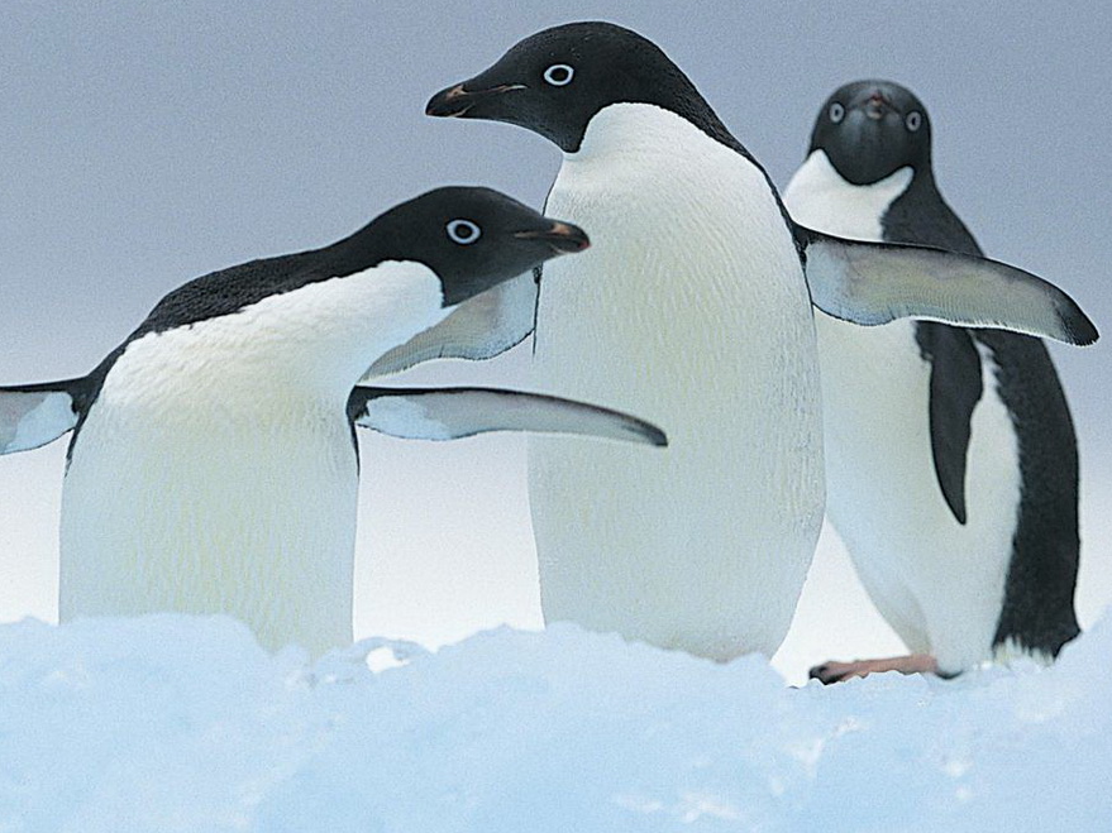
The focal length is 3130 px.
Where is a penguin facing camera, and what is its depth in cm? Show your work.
Position in the image: (691, 341)
Opposite edges: (628, 32), (749, 652)
Size in the image = sqrt((749 - 628)^2 + (652 - 32)^2) = 632 px
Real size ≈ 59.8 cm
Depth = focal length * real size / size in the image = 3130 * 59.8 / 632 = 296.2 cm
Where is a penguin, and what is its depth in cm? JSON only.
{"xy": [253, 420], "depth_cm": 265.9}
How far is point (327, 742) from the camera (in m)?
2.245
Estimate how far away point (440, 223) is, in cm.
274.7
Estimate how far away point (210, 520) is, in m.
2.652
